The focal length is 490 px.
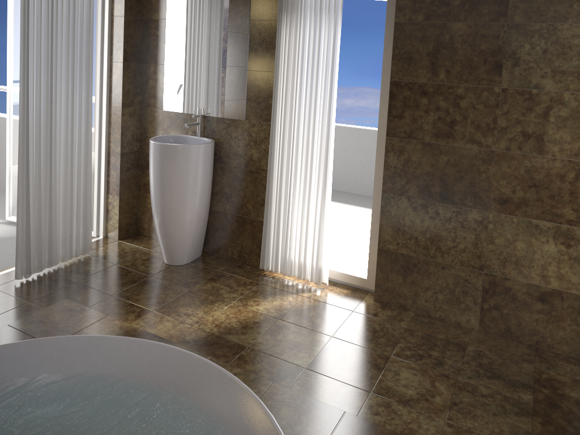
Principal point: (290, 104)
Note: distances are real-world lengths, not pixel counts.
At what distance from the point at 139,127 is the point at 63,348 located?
207 centimetres

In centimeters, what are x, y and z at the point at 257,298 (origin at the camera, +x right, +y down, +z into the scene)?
(-21, 123, 311)

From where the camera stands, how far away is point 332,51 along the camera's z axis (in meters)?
3.16

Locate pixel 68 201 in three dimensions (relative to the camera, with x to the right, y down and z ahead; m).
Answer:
(-1.54, 0.67, 3.41)

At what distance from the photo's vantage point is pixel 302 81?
10.8ft

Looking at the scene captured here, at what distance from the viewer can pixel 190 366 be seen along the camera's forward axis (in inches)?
82.9

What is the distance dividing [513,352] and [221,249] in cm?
204

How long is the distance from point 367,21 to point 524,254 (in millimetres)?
15595

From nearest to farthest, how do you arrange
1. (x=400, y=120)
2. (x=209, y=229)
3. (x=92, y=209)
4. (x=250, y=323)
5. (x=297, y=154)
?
(x=250, y=323) < (x=400, y=120) < (x=297, y=154) < (x=209, y=229) < (x=92, y=209)

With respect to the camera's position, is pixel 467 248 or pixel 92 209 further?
pixel 92 209

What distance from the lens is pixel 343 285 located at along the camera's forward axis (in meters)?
3.36

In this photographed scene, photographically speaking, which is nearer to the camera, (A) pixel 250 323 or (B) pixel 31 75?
(A) pixel 250 323

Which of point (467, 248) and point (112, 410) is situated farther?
point (467, 248)

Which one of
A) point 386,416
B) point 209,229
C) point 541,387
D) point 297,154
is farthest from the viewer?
point 209,229

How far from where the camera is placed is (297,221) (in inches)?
132

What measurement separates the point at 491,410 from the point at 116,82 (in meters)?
3.20

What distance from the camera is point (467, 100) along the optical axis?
111 inches

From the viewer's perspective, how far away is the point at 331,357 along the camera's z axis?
8.28 feet

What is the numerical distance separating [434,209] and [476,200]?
0.82 ft

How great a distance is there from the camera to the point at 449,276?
2924 millimetres

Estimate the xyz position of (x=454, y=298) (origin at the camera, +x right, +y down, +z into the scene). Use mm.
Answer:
(980, 1155, 2917)

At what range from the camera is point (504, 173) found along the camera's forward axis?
2.75 m

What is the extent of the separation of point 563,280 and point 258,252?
194 cm
